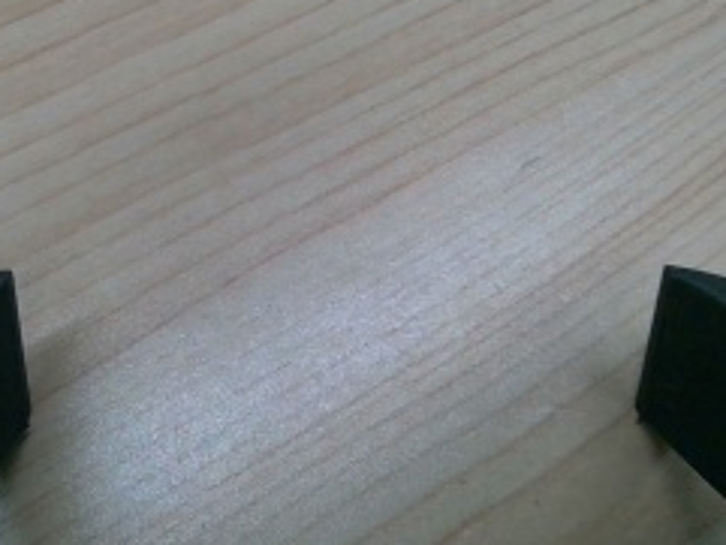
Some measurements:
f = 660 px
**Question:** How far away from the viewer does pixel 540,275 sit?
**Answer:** About 116 mm from the camera.

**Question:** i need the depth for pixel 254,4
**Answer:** Looks like 135 mm.

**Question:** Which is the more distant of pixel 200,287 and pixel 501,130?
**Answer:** Pixel 501,130 is further.

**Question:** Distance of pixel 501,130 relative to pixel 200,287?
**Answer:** They're about 64 mm apart.

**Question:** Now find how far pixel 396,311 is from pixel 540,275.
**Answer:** Close to 26 mm.

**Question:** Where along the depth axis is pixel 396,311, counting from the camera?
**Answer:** I'd estimate 109 mm.

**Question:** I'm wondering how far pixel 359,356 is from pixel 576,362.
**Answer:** The distance is about 34 mm.

